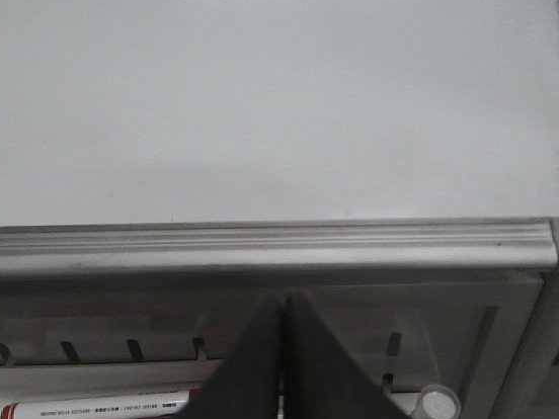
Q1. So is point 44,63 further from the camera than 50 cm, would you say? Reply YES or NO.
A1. NO

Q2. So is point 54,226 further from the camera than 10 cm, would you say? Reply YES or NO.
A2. YES

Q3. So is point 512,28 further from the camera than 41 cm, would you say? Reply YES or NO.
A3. NO

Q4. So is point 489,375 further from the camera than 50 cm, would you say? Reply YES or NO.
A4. NO

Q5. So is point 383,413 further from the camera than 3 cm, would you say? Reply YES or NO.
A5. YES

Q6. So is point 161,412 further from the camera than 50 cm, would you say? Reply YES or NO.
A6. NO

